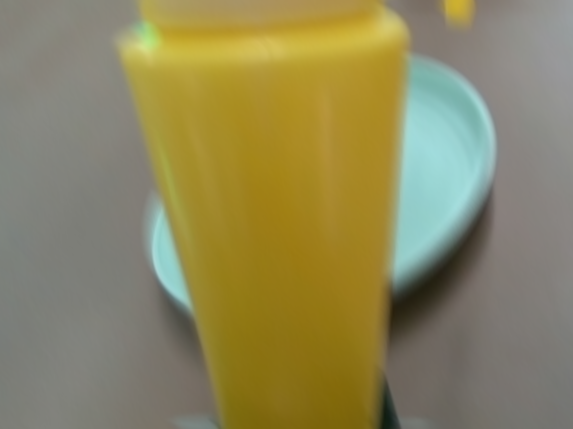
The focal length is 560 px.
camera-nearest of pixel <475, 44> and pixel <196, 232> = pixel <196, 232>
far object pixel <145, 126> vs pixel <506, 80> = pixel <506, 80>
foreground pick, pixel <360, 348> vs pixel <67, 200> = pixel <360, 348>
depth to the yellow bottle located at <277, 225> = 7.6 cm
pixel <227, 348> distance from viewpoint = 9.0 cm
